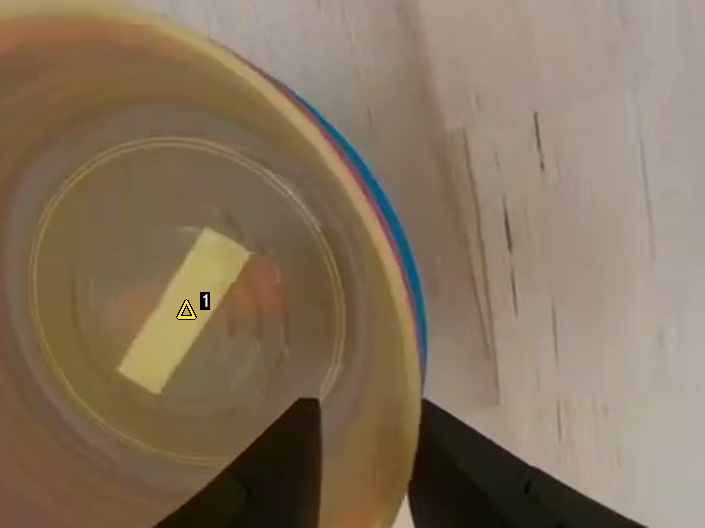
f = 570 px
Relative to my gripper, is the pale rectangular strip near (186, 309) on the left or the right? left
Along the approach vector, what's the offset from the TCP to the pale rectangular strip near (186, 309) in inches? approx. 1.5 inches
